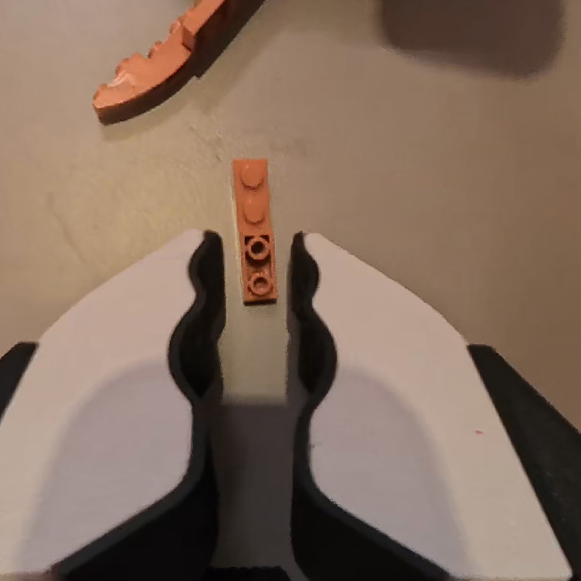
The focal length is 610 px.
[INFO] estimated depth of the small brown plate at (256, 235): 0.14 m
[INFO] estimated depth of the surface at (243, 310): 0.14 m
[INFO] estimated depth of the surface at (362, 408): 0.08 m
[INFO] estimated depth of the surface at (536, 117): 0.16 m
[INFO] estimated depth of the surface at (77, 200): 0.14 m
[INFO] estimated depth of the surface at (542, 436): 0.08 m
